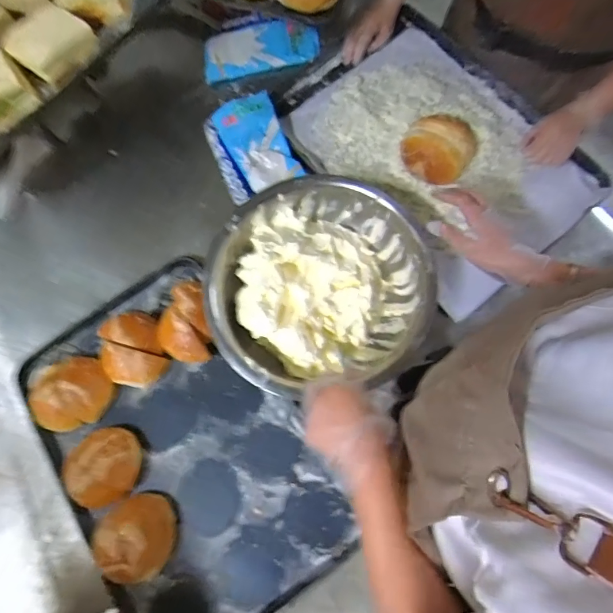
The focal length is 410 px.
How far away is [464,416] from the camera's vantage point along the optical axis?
0.998ft

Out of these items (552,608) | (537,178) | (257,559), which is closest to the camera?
(552,608)

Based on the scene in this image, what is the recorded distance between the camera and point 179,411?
75.1 cm

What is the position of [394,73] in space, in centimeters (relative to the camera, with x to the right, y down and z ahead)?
(18.7, -49.6, 87.9)

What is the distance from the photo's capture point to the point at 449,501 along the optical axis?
29.2 centimetres

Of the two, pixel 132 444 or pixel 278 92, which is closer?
pixel 132 444

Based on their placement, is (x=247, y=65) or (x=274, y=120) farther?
(x=247, y=65)

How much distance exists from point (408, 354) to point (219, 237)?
393mm

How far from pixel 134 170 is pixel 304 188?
426 mm

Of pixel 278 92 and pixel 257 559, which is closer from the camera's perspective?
pixel 257 559

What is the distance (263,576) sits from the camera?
0.668 meters

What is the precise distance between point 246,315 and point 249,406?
0.170 meters

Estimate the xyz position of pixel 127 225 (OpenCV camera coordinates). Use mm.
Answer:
(-384, -173, 885)

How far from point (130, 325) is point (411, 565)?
585 mm

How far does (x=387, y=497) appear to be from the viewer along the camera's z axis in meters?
0.421

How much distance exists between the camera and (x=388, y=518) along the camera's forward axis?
16.26 inches

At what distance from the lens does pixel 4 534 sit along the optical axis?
28.59 inches

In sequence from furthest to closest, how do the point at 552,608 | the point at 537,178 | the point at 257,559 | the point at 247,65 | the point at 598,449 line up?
1. the point at 247,65
2. the point at 537,178
3. the point at 257,559
4. the point at 598,449
5. the point at 552,608

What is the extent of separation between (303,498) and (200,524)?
0.177 m

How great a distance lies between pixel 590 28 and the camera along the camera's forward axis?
673 millimetres

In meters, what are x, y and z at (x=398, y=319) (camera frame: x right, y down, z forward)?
(0.163, 0.024, 0.732)

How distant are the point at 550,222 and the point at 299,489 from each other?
2.194 ft

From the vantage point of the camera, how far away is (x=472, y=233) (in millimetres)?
583
